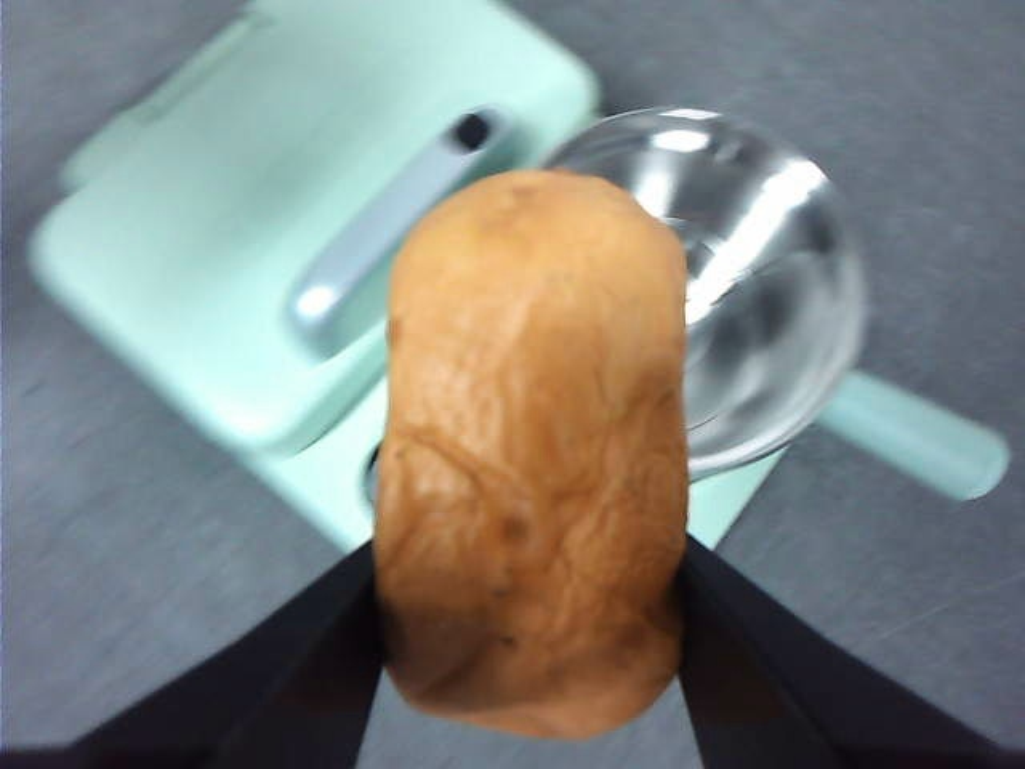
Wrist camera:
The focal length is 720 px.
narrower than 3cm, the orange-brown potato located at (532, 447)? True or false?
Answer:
false
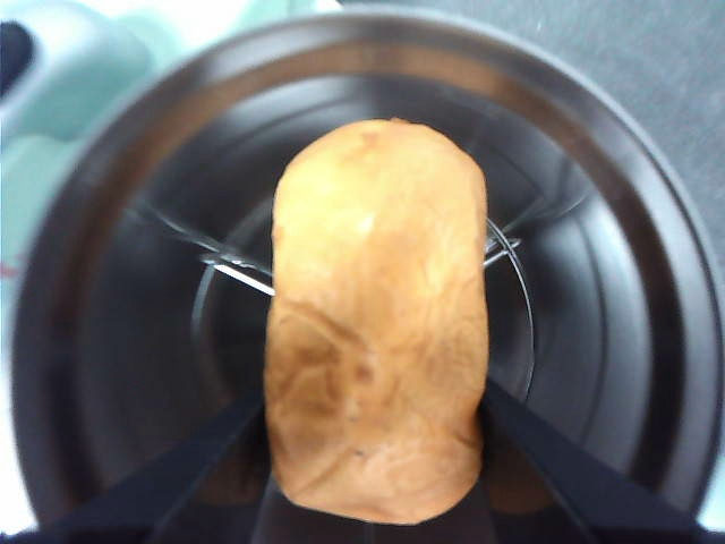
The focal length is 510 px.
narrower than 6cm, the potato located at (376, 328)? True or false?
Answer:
true
